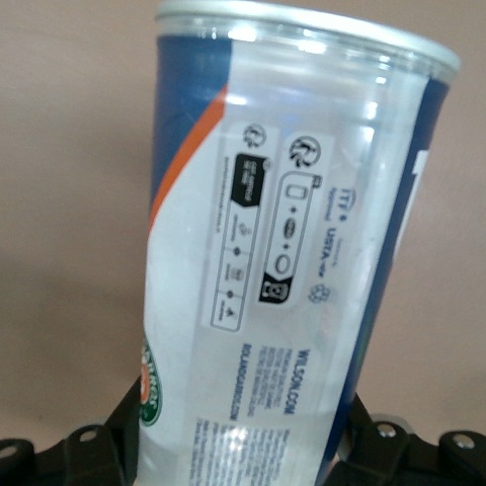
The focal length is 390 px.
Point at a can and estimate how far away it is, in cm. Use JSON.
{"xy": [295, 113], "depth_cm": 7.7}
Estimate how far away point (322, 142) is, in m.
0.079
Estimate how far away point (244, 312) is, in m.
0.092
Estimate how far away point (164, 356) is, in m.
0.102
